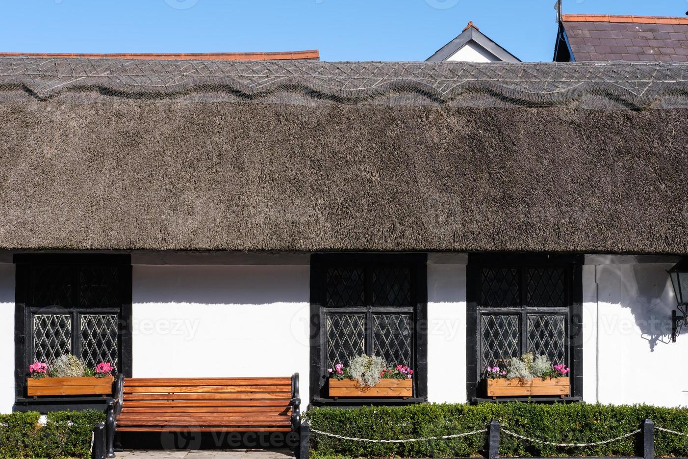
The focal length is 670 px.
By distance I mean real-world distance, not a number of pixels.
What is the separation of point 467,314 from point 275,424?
2.82 m

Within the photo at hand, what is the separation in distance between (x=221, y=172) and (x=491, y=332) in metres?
4.11

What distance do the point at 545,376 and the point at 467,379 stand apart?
995 mm

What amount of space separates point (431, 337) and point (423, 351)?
21 cm

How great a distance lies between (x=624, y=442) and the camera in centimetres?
820

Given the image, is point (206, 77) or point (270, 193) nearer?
point (270, 193)

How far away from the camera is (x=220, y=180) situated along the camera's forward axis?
28.3 ft

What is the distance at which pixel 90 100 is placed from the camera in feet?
31.8

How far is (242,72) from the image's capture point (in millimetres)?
10321

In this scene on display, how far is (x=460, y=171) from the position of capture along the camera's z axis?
879 cm

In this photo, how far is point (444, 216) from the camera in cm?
828

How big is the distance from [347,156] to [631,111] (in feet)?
13.8

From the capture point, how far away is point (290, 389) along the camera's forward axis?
8418 mm

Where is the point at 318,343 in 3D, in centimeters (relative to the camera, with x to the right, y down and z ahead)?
(-33, 147, 865)

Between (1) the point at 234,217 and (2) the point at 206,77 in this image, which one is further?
(2) the point at 206,77

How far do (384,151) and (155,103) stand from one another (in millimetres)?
3402

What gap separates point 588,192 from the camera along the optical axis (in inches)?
337

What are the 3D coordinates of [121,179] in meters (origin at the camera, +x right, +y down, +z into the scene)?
(-2.83, -0.63, 8.59)

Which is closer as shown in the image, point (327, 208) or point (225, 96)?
point (327, 208)

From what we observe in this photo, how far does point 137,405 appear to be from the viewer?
8.27 metres

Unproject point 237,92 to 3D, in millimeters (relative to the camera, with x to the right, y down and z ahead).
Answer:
(-1548, -1998, 9813)
